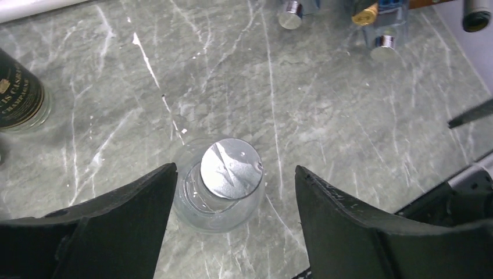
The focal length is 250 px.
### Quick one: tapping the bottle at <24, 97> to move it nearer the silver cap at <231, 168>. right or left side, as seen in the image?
left

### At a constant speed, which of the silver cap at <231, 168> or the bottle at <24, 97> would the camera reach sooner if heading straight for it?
the silver cap

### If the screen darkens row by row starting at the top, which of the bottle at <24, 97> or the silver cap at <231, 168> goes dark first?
the bottle

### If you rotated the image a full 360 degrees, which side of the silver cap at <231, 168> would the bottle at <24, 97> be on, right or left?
left

